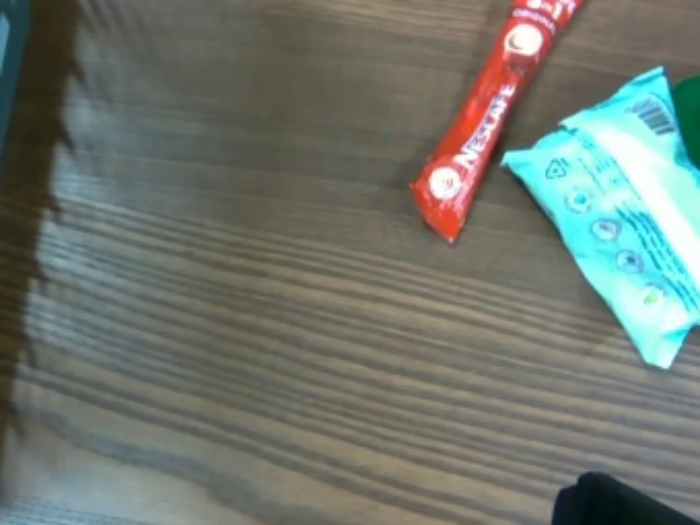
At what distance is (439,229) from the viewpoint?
33.6 centimetres

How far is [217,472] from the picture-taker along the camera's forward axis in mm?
318

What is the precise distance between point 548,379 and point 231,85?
0.711ft

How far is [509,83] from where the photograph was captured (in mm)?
345

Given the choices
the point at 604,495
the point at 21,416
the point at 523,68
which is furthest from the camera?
the point at 523,68

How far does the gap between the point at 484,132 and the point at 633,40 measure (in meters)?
0.099

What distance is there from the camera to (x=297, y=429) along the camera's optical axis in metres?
0.325

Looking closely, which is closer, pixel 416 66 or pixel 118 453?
pixel 118 453

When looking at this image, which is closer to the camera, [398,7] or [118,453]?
[118,453]

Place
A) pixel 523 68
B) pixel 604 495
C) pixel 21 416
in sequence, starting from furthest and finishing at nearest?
1. pixel 523 68
2. pixel 21 416
3. pixel 604 495

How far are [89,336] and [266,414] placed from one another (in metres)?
0.097

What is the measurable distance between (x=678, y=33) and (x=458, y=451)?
0.242 metres

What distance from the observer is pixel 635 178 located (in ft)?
1.026

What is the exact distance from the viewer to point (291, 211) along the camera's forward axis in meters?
0.340

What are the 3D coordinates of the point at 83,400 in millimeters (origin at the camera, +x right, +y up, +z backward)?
(-132, -69, -316)

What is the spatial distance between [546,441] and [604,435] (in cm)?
2.8

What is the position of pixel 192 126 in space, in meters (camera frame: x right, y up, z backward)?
(-0.082, 0.071, -0.341)

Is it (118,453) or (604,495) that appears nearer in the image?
(604,495)

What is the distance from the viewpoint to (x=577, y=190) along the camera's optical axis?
0.322 metres

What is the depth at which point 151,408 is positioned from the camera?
0.319 m

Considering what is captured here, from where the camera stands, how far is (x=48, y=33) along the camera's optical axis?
1.116 feet

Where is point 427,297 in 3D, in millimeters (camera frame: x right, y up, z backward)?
(37, -17, -340)

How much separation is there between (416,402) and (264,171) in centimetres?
13.7
